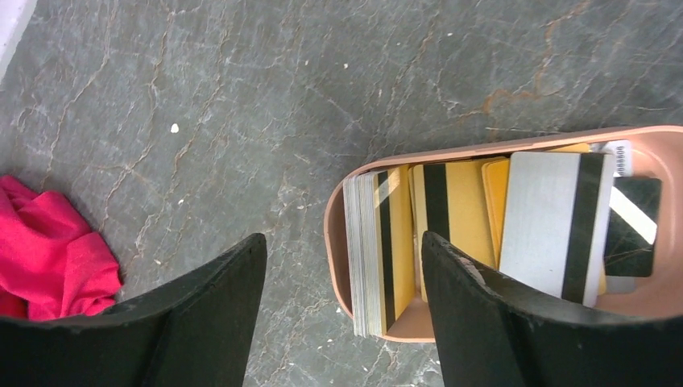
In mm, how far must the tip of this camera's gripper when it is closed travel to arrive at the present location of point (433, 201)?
75

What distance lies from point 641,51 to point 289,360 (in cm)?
29.5

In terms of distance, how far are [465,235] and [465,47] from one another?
0.347ft

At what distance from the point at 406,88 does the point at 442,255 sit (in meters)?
0.126

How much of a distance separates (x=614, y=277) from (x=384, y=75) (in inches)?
6.83

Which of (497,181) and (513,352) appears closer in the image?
(513,352)

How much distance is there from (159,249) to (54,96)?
0.151 m

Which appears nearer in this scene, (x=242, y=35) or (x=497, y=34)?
(x=497, y=34)

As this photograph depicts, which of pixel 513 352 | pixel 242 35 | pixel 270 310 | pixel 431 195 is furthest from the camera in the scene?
pixel 270 310

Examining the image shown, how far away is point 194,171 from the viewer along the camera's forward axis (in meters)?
0.259

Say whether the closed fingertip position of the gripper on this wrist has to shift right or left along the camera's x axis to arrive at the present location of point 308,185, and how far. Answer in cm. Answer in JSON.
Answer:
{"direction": "left", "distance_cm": 2.4}

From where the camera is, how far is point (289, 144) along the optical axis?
9.25 inches

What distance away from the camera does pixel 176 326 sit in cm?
6.9

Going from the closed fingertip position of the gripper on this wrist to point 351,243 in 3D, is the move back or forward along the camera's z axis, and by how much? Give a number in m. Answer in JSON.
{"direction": "forward", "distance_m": 0.025}

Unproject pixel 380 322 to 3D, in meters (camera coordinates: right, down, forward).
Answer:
(0.017, 0.066, 0.179)

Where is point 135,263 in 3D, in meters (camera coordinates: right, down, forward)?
(-0.178, 0.058, 0.291)

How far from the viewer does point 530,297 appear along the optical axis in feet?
0.257

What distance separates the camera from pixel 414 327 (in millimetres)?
198

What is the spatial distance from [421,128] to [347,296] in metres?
0.108

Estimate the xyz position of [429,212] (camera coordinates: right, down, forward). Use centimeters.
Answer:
(4.8, 1.0, 20.4)

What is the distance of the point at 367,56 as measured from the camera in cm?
21.1

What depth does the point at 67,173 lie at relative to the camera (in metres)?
0.292

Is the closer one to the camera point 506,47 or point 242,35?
point 506,47

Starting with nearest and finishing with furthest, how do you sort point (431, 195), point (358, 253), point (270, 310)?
point (358, 253) → point (431, 195) → point (270, 310)

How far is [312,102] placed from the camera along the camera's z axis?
225mm

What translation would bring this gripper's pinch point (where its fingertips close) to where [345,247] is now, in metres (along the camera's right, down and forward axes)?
(0.001, 0.012, 0.048)

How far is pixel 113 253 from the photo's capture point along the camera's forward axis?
29.5 cm
